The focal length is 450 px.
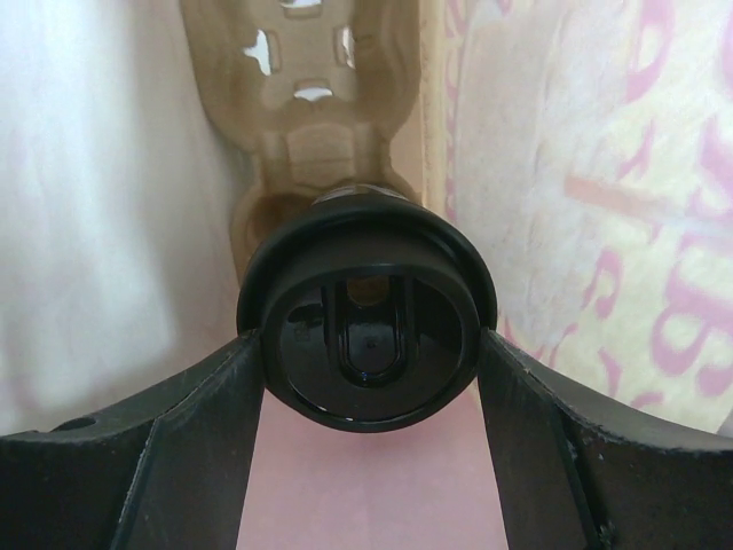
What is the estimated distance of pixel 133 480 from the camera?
0.206 ft

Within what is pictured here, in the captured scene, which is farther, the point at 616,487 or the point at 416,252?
the point at 416,252

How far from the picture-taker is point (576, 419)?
74 mm

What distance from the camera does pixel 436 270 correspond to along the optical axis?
130 millimetres

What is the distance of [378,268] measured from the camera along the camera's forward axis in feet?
0.41

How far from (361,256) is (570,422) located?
72 millimetres

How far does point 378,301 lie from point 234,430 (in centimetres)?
5.8

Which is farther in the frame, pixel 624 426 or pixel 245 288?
pixel 245 288

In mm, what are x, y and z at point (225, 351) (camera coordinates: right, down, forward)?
(-40, 18, 120)

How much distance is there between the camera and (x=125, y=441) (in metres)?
0.06

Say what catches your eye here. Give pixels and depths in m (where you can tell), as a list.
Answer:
- moulded pulp carrier (307, 138)
- black-lidded coffee cup (367, 342): 0.146 m

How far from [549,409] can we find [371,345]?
2.80 inches

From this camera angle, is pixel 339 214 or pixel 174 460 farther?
pixel 339 214

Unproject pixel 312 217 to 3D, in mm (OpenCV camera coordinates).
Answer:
(-19, -20, 137)

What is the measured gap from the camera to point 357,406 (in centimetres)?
15.0

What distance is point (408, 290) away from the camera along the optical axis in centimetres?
13.6

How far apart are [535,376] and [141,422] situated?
78 mm

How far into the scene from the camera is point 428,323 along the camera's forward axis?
14.2cm
